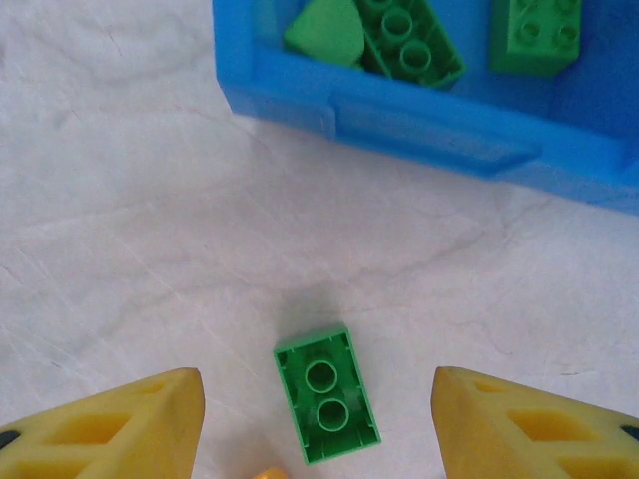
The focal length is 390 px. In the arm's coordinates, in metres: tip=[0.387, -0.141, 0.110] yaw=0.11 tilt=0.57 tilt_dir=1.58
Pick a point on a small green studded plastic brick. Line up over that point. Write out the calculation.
Small green studded plastic brick: at (326, 394)
Spot straight below the gripper: (306, 345)
Error right in the picture ≈ 0.009 m
Error up in the picture ≈ -0.019 m
Picture right, in the arm's axes = (cos(yaw), sin(yaw)) = (cos(0.11), sin(0.11)) = (0.994, 0.110)
Picture up, in the arm's axes = (-sin(yaw), cos(yaw)) = (-0.110, 0.994)
Move = error right × picture right + error up × picture up = 0.009 × (0.994, 0.110) + (-0.019) × (-0.110, 0.994) = (0.011, -0.018) m
New position = tip + move = (0.387, -0.141) + (0.011, -0.018) = (0.398, -0.159) m
Distance to move = √(0.011² + (-0.018)²) = 0.021 m
Lined up before the move (within 0.02 m)? 0.021 ≥ 0.02, so no
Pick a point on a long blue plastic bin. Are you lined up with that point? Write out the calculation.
Long blue plastic bin: at (429, 135)
Spot straight below the gripper: (306, 345)
Error right in the picture ≈ 0.045 m
Error up in the picture ≈ 0.079 m
Picture right, in the arm's axes = (cos(yaw), sin(yaw)) = (cos(0.11), sin(0.11)) = (0.994, 0.110)
Picture up, in the arm's axes = (-sin(yaw), cos(yaw)) = (-0.110, 0.994)
Move = error right × picture right + error up × picture up = 0.045 × (0.994, 0.110) + 0.079 × (-0.110, 0.994) = (0.036, 0.083) m
New position = tip + move = (0.387, -0.141) + (0.036, 0.083) = (0.423, -0.058) m
Distance to move = √(0.036² + 0.083²) = 0.090 m
Lined up (within 0.02 m)? 0.090 ≥ 0.02, so no
